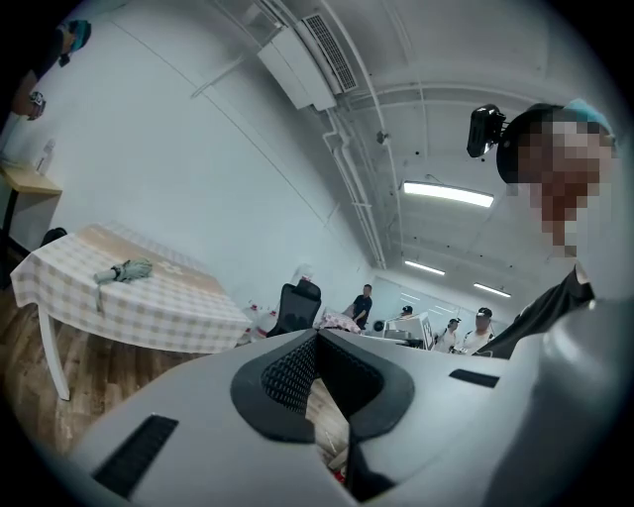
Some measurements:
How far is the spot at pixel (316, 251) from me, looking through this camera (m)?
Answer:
Close to 2.715 m.
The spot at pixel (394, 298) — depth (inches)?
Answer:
The camera is 177.1 in from the spot at pixel (394, 298).
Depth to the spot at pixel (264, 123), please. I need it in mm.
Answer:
Approximately 1387 mm.
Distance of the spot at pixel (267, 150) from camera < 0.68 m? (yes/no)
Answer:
No.
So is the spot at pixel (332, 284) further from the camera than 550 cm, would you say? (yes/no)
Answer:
No.
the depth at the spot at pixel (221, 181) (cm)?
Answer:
Depth: 128.3 cm.
